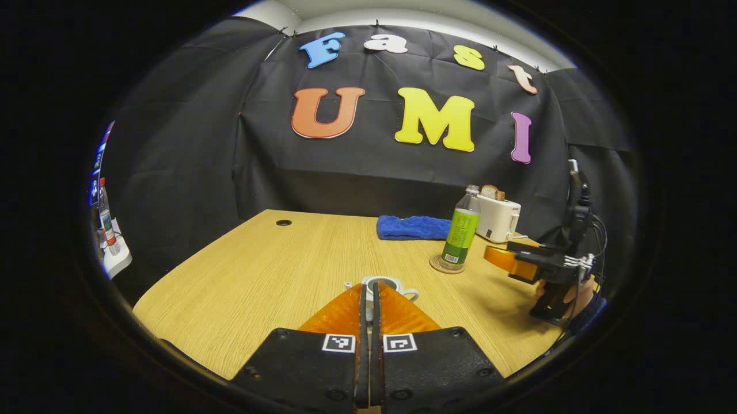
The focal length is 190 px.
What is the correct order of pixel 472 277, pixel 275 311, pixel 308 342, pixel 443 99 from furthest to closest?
1. pixel 443 99
2. pixel 472 277
3. pixel 275 311
4. pixel 308 342

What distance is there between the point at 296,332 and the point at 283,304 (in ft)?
0.680

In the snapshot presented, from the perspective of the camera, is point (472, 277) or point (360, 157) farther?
point (360, 157)

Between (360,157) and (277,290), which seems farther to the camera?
(360,157)

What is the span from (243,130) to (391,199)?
781 mm

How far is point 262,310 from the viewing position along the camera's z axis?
0.661 feet

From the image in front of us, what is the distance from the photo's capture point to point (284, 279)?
291 millimetres

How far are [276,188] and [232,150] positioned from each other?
317mm

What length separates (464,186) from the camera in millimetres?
687

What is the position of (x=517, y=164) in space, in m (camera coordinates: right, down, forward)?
(0.704, -0.248, 0.622)

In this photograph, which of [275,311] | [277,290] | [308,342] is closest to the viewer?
[308,342]

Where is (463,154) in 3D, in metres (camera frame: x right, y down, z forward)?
(0.400, -0.270, 0.662)

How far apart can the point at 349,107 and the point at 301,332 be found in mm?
833

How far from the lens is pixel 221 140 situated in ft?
1.858

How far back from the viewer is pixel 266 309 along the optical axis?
20.5 cm

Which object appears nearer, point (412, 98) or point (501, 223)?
point (501, 223)

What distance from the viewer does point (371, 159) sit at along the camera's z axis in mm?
690

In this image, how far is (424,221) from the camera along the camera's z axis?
0.601 meters

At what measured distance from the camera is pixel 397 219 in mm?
609

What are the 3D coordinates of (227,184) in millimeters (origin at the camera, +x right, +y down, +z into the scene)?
(-634, -136, 648)

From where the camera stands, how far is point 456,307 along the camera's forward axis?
24.2 centimetres

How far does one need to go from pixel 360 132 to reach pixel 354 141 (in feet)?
0.163

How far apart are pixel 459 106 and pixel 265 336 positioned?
3.328ft
